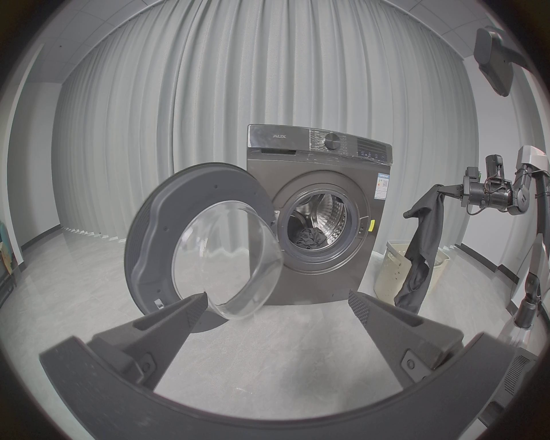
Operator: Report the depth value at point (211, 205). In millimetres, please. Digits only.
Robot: 298
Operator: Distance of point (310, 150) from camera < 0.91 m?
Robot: Yes
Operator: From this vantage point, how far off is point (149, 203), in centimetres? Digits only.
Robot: 21
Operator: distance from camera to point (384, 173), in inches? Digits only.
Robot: 21
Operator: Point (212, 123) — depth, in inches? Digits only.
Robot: 35
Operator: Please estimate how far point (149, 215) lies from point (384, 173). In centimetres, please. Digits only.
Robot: 77
